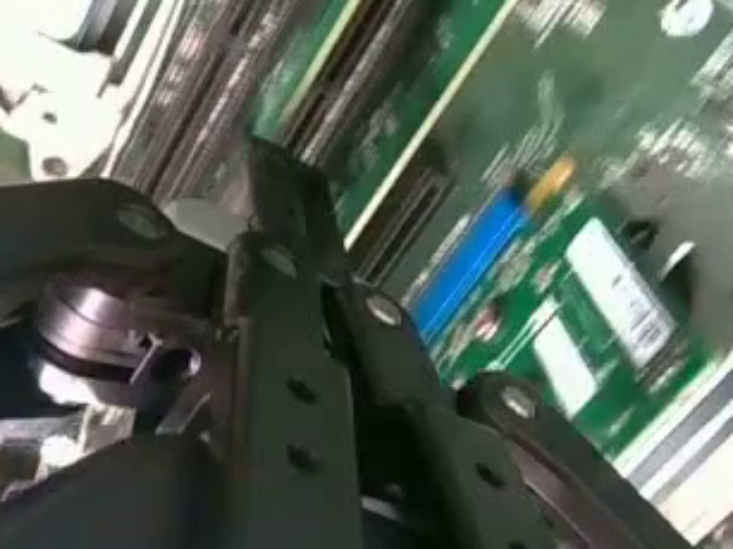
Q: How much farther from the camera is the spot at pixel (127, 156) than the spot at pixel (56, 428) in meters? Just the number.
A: 0.075
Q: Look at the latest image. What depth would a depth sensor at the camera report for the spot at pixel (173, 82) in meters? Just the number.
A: 0.177
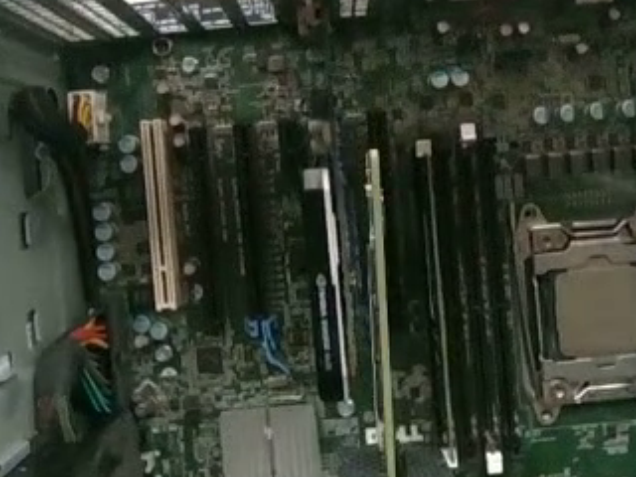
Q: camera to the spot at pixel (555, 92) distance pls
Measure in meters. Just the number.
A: 0.360
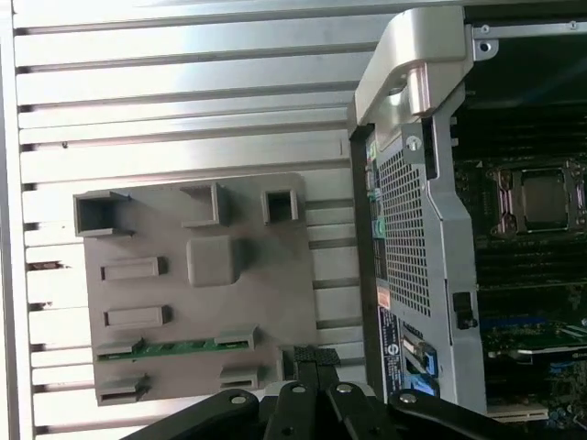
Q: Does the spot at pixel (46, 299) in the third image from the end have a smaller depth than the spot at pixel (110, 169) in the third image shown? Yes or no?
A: yes
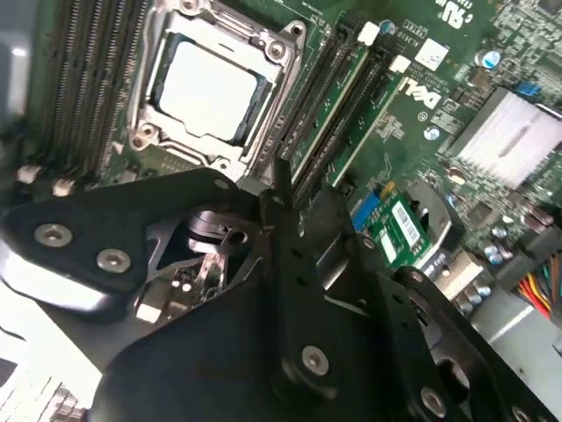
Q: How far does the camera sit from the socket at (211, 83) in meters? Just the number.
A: 0.180
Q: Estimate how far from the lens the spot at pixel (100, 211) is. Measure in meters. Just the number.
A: 0.081
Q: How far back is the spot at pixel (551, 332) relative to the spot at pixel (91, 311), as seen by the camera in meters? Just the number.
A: 0.138
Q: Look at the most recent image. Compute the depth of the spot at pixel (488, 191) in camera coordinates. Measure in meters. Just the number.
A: 0.214
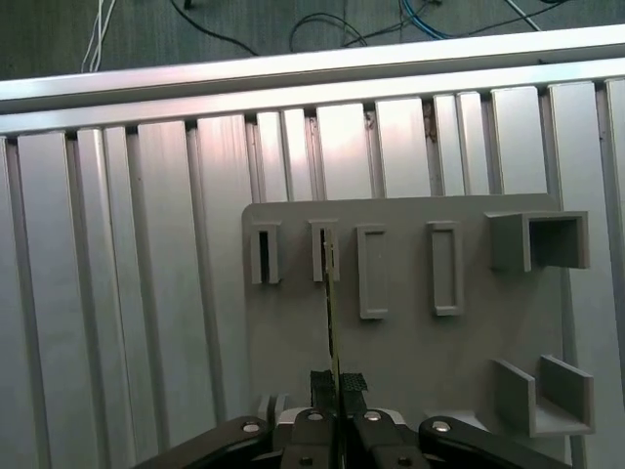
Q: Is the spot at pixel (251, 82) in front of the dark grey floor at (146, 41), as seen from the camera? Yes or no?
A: yes
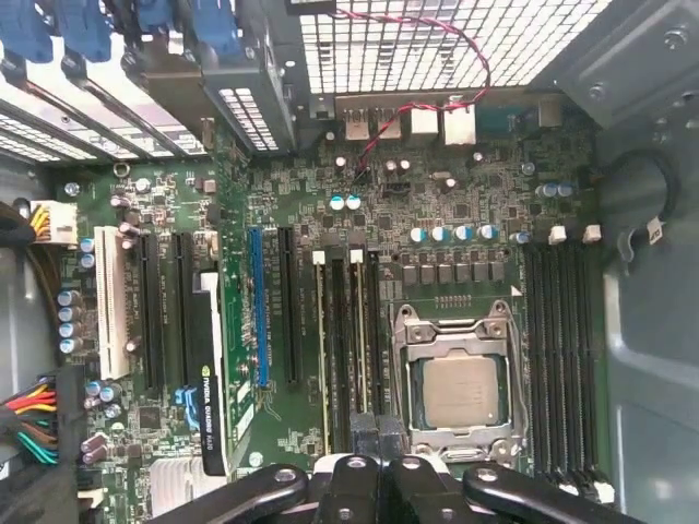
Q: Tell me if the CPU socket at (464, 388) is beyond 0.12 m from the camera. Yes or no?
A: yes
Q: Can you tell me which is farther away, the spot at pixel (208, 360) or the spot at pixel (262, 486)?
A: spot at pixel (208, 360)
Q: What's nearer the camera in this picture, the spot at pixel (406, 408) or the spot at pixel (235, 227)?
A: spot at pixel (235, 227)
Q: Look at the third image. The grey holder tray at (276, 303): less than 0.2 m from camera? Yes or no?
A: no
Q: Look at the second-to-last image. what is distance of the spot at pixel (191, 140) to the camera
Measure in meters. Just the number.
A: 0.261
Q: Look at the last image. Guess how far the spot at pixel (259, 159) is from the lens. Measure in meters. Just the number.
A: 0.256
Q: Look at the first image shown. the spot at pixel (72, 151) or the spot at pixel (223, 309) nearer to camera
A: spot at pixel (223, 309)
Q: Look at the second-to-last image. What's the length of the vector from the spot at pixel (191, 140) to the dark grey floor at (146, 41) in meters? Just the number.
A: 1.039
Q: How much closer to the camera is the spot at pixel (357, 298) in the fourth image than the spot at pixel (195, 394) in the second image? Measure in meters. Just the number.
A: 0.274
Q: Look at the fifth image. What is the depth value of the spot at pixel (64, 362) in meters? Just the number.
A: 0.254
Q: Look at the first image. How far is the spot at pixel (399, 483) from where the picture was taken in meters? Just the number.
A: 0.106
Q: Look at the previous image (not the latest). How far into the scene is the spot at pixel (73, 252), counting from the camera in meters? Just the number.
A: 0.254
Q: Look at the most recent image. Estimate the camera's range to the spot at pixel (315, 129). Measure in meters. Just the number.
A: 0.248
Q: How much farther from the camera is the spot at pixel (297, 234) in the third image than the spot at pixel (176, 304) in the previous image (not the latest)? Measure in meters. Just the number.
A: 0.101
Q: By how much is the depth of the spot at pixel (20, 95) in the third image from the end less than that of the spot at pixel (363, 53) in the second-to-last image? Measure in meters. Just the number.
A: 0.065
